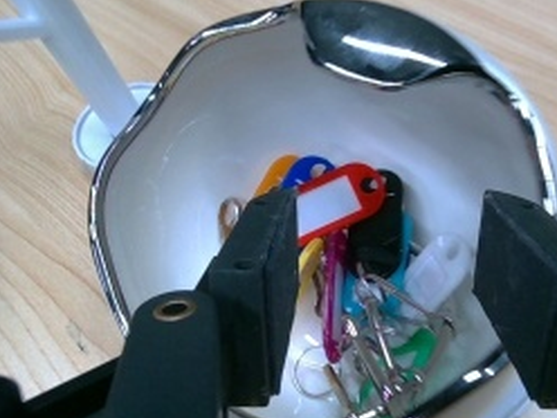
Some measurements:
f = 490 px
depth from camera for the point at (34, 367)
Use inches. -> about 8.9 inches
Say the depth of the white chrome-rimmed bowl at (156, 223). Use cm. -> about 17.1 centimeters
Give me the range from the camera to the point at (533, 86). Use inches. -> about 9.6 inches
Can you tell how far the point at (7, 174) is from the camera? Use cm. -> about 28.7 centimeters
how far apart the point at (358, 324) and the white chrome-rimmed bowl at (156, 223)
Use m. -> about 0.076 meters
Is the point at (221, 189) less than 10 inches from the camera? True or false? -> true
